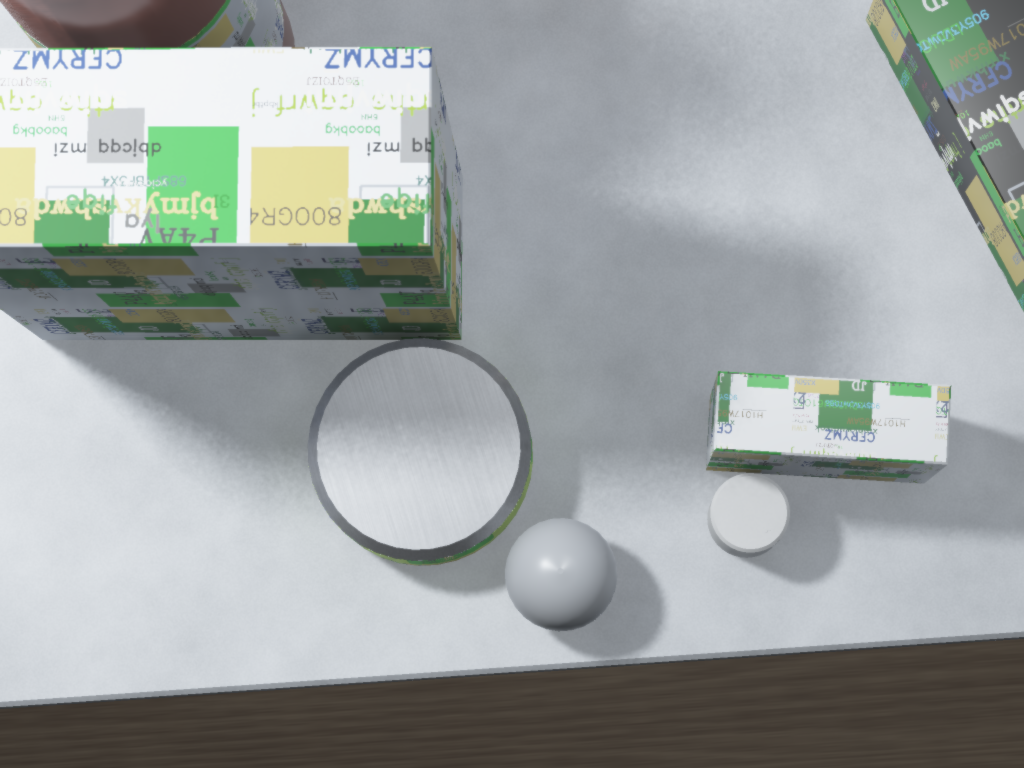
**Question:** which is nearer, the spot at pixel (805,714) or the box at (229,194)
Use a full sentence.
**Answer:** Of the spot at pixel (805,714) and the box at (229,194), the lower depth value goes to the box at (229,194).

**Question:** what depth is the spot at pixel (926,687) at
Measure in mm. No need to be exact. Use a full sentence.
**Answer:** The distance between the lens and the spot at pixel (926,687) is 1849 millimetres.

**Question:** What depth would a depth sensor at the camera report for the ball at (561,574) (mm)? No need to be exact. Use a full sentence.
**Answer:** From where the picture was taken, the ball at (561,574) is about 977 millimetres away.

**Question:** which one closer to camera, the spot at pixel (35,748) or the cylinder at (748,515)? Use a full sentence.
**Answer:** Of the spot at pixel (35,748) and the cylinder at (748,515), the one in front from the camera's view is the cylinder at (748,515).

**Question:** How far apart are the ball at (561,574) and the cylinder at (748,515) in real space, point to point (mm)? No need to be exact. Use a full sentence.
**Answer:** In the real scene, the ball at (561,574) and the cylinder at (748,515) are separated by 75 millimetres, point to point.

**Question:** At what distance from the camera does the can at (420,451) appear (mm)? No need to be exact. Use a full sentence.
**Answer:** The distance from the camera to the can at (420,451) is 992 millimetres.

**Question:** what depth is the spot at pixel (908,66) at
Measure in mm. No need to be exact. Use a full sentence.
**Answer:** The spot at pixel (908,66) has a depth from the camera of 1013 millimetres.

